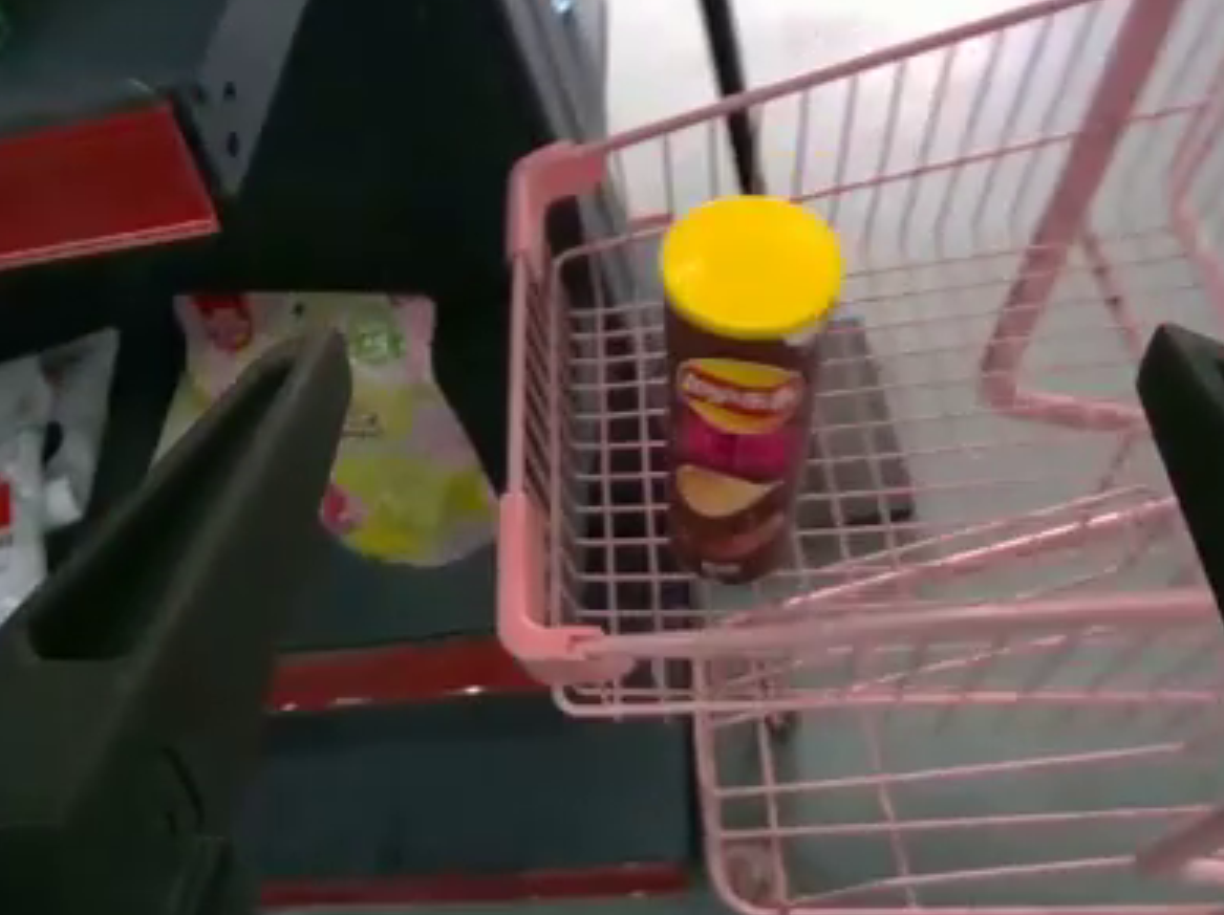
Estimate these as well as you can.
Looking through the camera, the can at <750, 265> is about 38.8 cm away.
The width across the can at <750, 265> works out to 5.7 cm.
